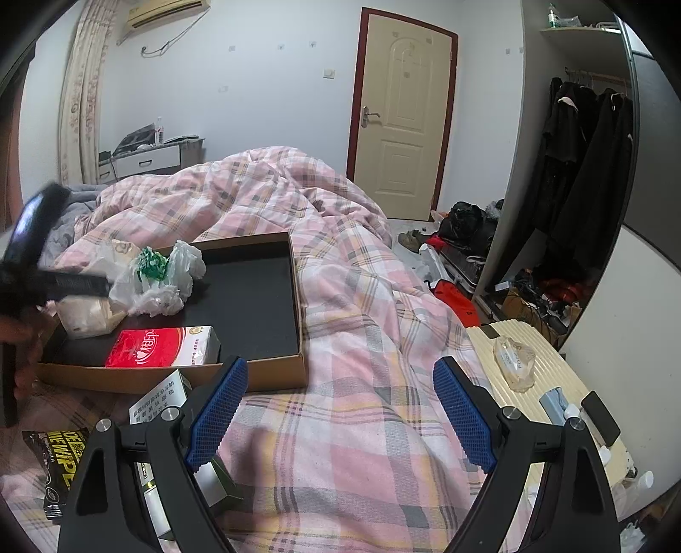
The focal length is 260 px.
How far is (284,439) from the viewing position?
0.388 feet

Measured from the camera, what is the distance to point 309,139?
5.659 ft

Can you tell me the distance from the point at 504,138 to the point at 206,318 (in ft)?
5.972

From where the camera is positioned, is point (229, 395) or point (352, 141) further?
point (352, 141)

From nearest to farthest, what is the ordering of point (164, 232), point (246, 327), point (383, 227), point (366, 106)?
1. point (246, 327)
2. point (164, 232)
3. point (383, 227)
4. point (366, 106)

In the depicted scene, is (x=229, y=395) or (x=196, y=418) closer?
(x=196, y=418)

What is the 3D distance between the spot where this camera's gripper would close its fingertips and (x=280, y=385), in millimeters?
51

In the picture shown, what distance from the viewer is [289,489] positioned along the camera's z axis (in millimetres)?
94

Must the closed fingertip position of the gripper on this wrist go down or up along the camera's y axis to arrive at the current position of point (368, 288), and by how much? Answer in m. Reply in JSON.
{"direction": "up", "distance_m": 0.039}

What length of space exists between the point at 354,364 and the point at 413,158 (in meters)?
2.142

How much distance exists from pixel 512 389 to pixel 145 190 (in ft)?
3.212

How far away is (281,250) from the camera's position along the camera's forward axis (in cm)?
31.3

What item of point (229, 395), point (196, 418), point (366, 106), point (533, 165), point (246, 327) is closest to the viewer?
point (196, 418)

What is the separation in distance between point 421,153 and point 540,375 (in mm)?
1953

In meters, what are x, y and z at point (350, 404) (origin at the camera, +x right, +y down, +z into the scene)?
(0.005, 0.067, 0.146)

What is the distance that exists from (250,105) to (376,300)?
1970mm

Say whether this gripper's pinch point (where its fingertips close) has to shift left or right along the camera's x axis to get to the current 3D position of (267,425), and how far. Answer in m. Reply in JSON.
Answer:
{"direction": "left", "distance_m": 0.041}

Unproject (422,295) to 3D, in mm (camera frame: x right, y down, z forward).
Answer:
(104, 5, 329)

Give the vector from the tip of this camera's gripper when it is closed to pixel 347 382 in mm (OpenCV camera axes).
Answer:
(3, 22, 32)

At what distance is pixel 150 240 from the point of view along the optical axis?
1.079 ft

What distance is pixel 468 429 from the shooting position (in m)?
0.072

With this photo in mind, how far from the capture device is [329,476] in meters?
0.102

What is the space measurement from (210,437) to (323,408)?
0.273ft

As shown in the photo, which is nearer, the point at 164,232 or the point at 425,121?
the point at 164,232

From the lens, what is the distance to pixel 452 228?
106.0cm

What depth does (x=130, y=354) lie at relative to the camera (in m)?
0.142

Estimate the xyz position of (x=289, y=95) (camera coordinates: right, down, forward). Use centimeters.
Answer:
(-37.9, -142.2, 149.5)
